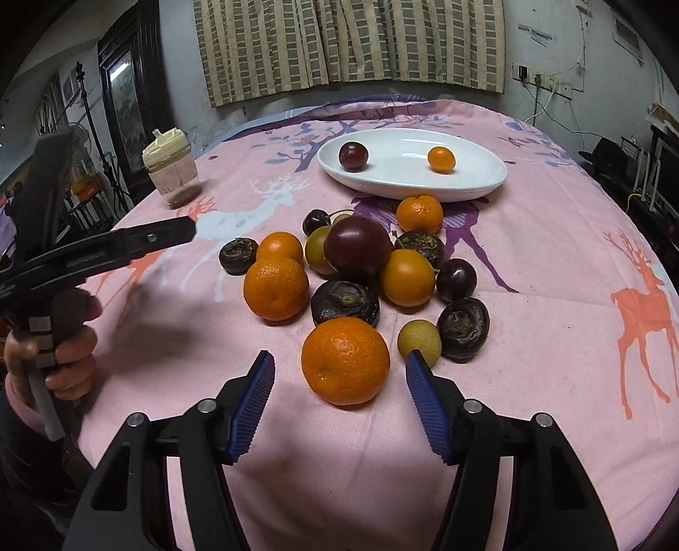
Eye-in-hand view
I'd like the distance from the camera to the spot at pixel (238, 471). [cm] Estimated at 10.5 cm.
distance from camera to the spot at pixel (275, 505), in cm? Around 9.2 cm.
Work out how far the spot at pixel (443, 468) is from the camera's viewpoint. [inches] Its depth is about 3.9 in.
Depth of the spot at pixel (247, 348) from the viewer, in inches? The depth is 6.5 in.
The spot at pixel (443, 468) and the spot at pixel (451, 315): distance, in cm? That's roughly 8.8 cm.
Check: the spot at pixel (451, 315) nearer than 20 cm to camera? Yes.
